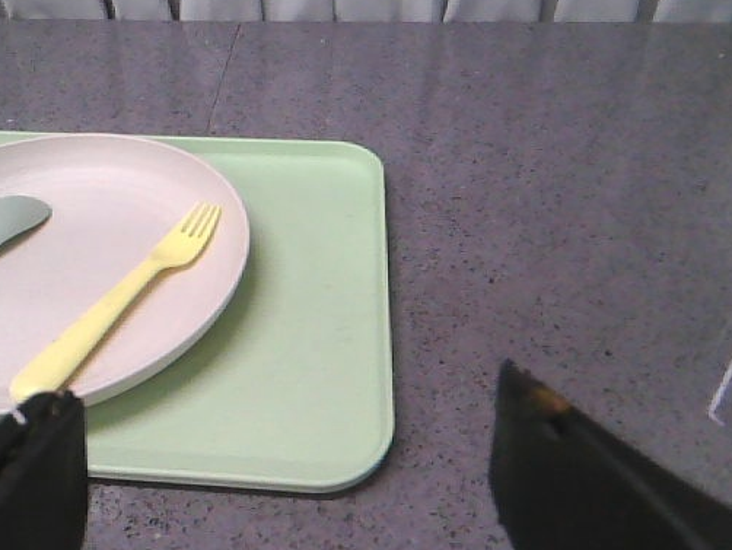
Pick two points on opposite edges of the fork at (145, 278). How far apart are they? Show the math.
True size ≈ 15.7 cm
Endpoints: (18, 401), (220, 207)
Size in the image = √((220 − 18)² + (401 − 207)²) = 280 px
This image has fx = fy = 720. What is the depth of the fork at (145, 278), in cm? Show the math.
Distance from the camera = focal length × true size ÷ size in the image = 720 × 15.7 ÷ 280 = 40.4 cm
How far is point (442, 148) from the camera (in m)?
0.510
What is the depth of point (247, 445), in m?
0.321
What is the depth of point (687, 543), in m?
0.069
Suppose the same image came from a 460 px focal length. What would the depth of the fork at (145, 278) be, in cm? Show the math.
Distance from the camera = focal length × true size ÷ size in the image = 460 × 15.7 ÷ 280 = 25.8 cm
